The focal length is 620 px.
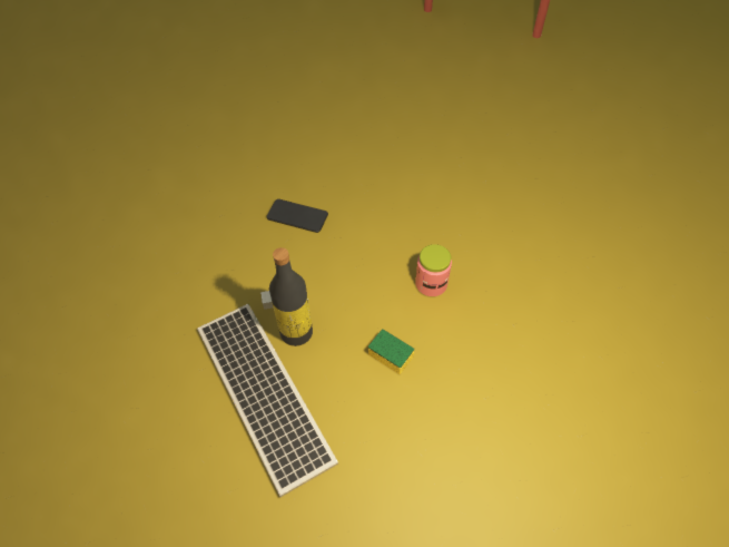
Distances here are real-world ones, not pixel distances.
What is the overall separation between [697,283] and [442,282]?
61.1cm

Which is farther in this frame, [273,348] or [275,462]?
[273,348]

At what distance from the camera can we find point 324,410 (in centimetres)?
130.9

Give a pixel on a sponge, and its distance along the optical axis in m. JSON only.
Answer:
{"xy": [391, 351], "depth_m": 1.344}

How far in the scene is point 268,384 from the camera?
52.14 inches

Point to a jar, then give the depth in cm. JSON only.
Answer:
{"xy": [433, 270], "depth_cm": 137.9}

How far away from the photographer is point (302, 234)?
1.58 meters

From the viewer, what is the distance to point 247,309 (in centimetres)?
143.7

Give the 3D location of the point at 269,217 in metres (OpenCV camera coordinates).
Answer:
(-0.247, -0.145, 1.601)

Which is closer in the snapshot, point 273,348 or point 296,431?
point 296,431

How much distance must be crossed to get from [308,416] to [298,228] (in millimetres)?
514

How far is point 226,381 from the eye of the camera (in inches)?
52.46

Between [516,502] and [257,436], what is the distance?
20.78 inches

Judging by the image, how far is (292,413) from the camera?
4.222ft

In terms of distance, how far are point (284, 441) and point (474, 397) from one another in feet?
1.35

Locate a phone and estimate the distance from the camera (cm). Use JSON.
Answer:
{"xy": [297, 215], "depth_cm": 160.4}

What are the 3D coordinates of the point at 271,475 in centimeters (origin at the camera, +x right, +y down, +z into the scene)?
(-18.6, 39.9, 121.8)

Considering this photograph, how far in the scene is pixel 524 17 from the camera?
82.65 inches

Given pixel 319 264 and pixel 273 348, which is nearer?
pixel 273 348

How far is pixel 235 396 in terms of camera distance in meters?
1.31

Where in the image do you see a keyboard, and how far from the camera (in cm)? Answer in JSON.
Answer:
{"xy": [267, 400], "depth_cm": 130.7}
